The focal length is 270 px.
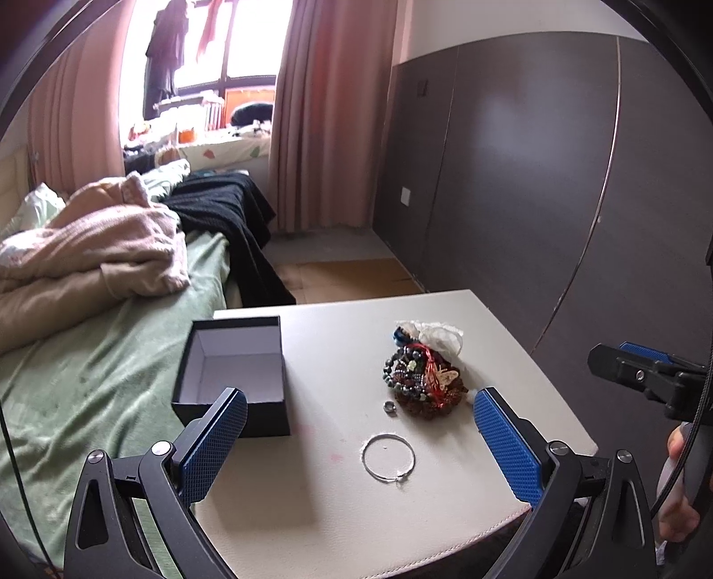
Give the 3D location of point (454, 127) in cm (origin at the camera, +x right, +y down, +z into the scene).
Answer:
(38.7, -73.4, 87.9)

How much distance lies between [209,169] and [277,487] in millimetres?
1699

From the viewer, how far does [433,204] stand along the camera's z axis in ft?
3.70

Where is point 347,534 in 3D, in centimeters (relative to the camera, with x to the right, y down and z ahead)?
(-0.9, 18.1, 16.6)

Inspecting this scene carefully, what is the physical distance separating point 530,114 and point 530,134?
71 millimetres

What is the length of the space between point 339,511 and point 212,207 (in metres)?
0.74

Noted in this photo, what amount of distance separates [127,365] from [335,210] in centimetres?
158.2

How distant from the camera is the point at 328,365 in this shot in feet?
1.04

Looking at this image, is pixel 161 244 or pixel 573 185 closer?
pixel 161 244

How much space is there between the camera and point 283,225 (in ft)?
5.17

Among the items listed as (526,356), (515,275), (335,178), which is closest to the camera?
(526,356)

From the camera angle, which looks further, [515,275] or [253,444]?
[515,275]

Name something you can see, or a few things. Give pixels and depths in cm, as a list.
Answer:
- open black cardboard box (234, 373): 28.4 cm

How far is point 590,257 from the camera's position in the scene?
48.0cm

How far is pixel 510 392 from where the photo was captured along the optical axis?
11.74 inches

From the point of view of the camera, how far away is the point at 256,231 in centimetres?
109.0

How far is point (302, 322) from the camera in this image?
1.226 feet

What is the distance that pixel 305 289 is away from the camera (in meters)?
1.23
